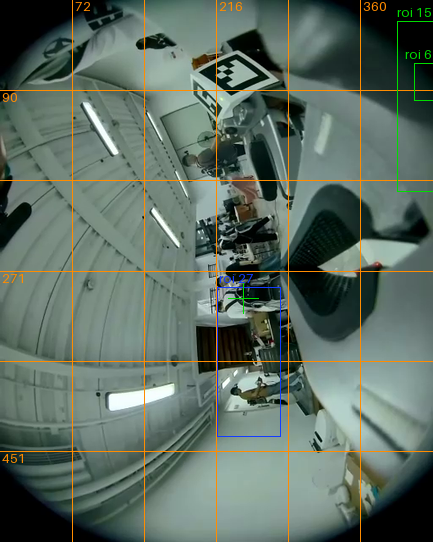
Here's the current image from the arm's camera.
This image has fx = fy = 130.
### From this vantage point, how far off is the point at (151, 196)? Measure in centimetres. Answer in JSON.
{"value_cm": 271}

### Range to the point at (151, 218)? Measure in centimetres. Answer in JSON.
{"value_cm": 267}

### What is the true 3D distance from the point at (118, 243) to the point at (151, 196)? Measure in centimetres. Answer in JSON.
{"value_cm": 184}

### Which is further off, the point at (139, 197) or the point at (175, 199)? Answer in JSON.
{"value": "point at (175, 199)"}

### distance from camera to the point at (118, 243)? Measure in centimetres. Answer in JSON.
{"value_cm": 157}

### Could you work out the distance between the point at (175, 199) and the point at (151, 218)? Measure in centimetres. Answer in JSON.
{"value_cm": 212}

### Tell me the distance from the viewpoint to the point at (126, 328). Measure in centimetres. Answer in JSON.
{"value_cm": 146}

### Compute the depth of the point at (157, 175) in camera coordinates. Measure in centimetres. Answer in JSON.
{"value_cm": 316}

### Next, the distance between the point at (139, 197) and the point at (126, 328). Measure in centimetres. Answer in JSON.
{"value_cm": 255}

